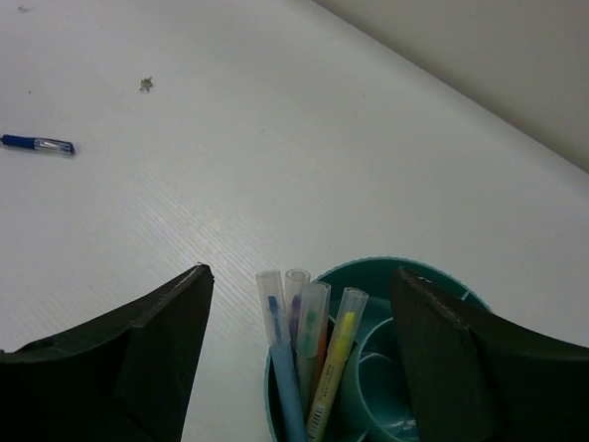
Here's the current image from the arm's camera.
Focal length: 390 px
Of the pair the spot at pixel (247, 386) and the spot at pixel (454, 251), the one farther out is the spot at pixel (454, 251).
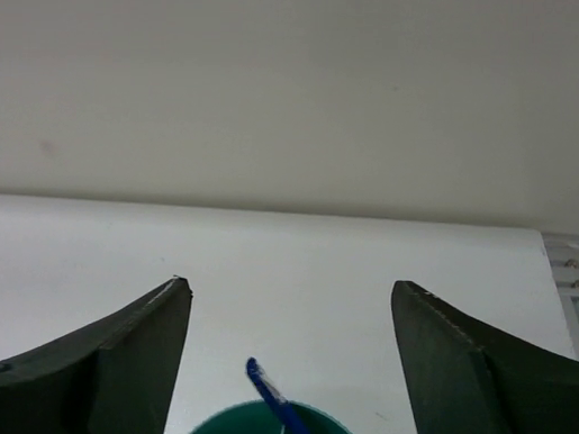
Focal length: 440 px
Of the pair the spot at pixel (14, 296) and the spot at pixel (66, 14), the one farther out is the spot at pixel (14, 296).
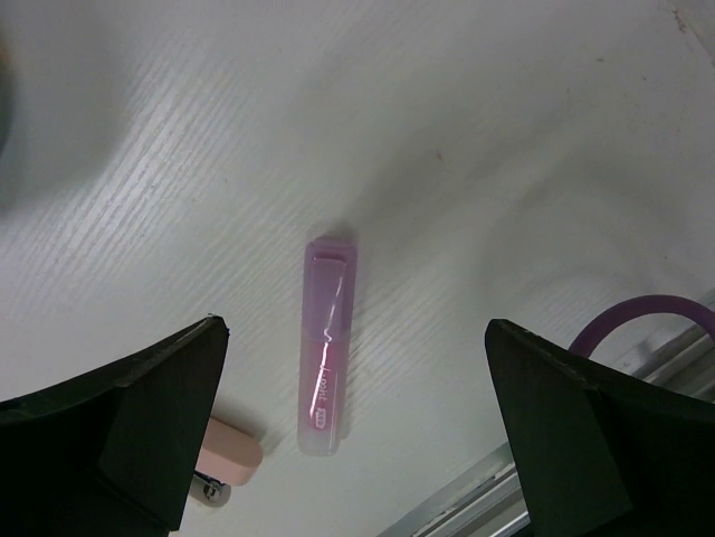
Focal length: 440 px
Of the pair the spot at pixel (337, 476) and the spot at pixel (97, 397), the one farther out is the spot at pixel (337, 476).
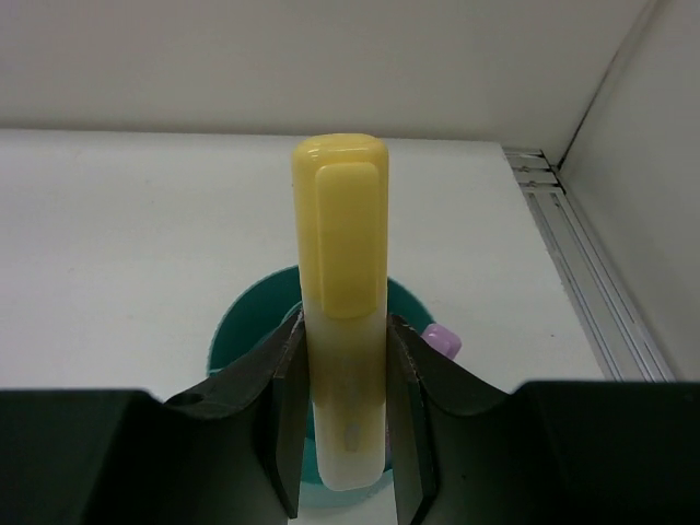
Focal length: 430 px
Of the pair the spot at pixel (199, 496) and the spot at pixel (324, 33), the one farther out is the spot at pixel (324, 33).
